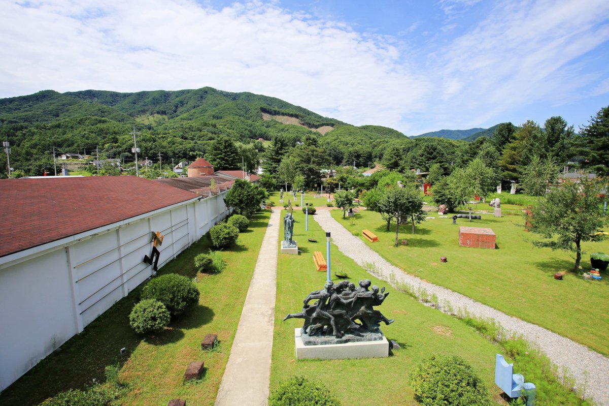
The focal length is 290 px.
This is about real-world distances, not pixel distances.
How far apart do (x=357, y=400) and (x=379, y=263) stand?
12.7m

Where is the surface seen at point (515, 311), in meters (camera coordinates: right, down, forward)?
(8.77, 4.52, 11.92)

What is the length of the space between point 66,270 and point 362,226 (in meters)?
24.5

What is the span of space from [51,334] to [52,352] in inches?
18.2

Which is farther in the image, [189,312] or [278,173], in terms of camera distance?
[278,173]

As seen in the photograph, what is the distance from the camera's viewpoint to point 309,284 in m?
14.0

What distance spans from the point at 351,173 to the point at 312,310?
71739mm

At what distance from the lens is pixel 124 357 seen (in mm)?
7574

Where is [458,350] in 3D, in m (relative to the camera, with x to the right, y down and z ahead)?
(4.56, 4.37, 8.49)

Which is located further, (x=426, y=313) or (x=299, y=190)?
(x=299, y=190)

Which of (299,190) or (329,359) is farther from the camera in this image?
(299,190)

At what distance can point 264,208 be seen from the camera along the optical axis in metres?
40.0

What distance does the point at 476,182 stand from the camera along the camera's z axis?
106 ft

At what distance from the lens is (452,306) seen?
40.9 feet

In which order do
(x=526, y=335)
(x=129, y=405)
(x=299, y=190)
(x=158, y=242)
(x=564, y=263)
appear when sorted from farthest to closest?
(x=299, y=190) → (x=564, y=263) → (x=158, y=242) → (x=526, y=335) → (x=129, y=405)

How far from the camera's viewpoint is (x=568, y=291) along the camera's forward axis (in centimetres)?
1362

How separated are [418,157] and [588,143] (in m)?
38.4

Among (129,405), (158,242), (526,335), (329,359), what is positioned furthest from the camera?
(158,242)

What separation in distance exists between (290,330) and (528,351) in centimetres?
722

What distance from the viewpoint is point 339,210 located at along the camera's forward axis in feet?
130

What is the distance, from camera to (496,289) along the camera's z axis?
13.9 m

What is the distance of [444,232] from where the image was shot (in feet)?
83.3

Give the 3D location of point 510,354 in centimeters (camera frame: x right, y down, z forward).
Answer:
(617, 452, 858)
